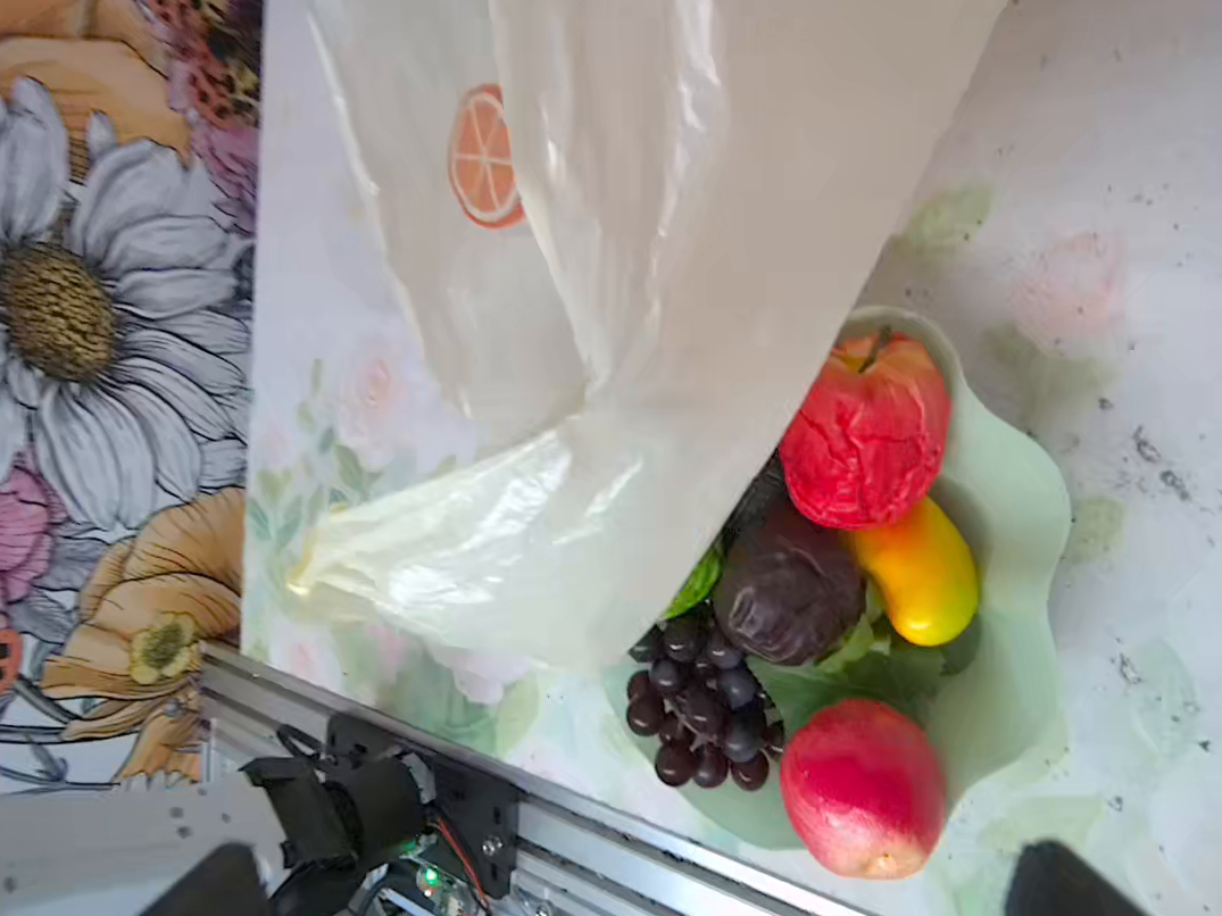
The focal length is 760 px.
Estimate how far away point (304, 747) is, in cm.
63.2
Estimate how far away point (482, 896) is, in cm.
50.4
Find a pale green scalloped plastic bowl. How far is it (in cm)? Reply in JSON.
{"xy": [994, 729], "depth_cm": 29.4}
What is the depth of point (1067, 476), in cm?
32.6
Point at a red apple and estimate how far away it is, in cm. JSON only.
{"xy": [857, 766], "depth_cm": 27.6}
